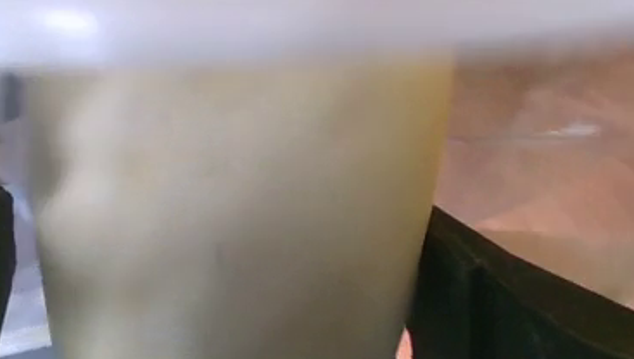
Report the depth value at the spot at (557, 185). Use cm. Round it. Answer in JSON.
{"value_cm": 27}

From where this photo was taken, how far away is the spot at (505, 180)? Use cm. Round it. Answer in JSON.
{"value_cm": 28}

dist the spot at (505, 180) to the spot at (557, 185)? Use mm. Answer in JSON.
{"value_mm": 18}

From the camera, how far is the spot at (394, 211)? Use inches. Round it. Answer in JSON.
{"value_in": 5}

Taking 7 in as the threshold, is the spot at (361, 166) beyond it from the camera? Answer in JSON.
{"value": false}

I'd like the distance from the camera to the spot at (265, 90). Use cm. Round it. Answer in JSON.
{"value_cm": 11}

